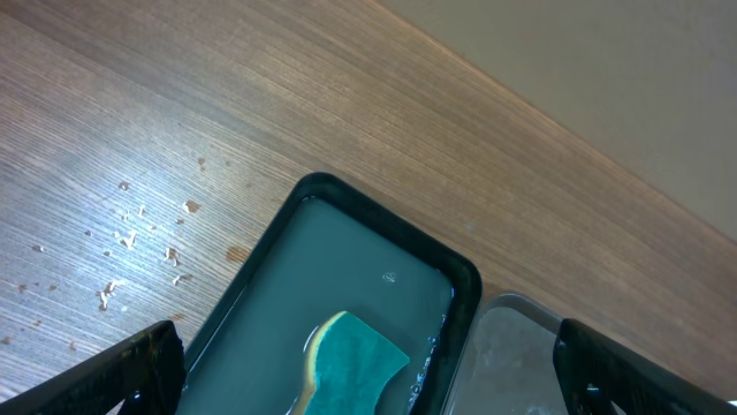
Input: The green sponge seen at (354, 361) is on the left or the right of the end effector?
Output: Left.
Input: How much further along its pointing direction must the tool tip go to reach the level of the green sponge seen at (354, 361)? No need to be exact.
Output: ~13cm.
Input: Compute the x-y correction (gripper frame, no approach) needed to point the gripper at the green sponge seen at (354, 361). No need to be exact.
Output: Left: 1cm / down: 16cm.
